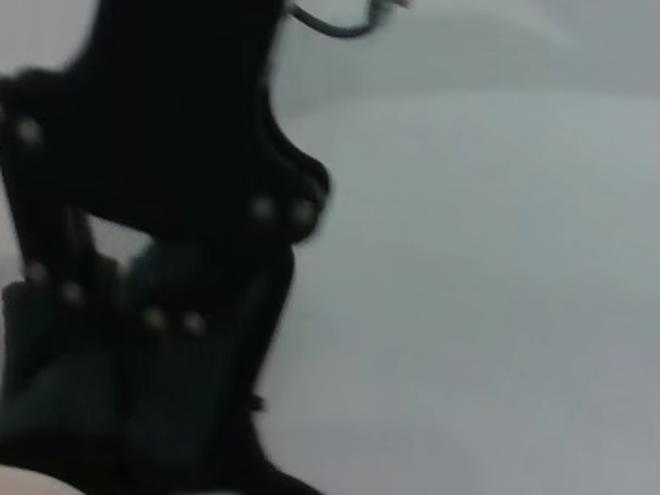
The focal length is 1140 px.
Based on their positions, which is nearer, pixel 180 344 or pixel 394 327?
pixel 180 344

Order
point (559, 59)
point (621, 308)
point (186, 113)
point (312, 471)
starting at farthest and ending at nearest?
1. point (559, 59)
2. point (621, 308)
3. point (312, 471)
4. point (186, 113)

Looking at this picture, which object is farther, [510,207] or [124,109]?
[510,207]

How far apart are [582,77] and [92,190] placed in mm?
288

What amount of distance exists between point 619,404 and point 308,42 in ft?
0.739

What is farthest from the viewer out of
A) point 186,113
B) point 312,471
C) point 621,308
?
point 621,308

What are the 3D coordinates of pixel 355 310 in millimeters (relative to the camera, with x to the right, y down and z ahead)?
(8, 21, 373)

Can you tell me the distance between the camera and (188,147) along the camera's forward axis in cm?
25.9

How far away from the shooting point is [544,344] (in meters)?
0.368

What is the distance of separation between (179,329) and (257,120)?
5.9 cm

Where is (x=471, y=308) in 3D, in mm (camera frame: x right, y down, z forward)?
(47, 20, 378)

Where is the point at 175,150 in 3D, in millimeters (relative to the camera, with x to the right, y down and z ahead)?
(-35, -22, 259)

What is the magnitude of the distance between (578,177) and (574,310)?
0.249 ft

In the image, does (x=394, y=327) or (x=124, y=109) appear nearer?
(x=124, y=109)

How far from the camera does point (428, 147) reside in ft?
1.462

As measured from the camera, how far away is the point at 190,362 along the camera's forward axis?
288 mm

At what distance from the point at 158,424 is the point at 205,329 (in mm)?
30

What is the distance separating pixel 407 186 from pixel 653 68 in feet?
0.498

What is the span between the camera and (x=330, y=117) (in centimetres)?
45.6

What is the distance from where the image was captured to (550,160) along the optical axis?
446mm

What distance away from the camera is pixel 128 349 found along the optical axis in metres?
0.288

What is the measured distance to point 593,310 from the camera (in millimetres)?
382

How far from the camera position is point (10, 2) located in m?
0.503
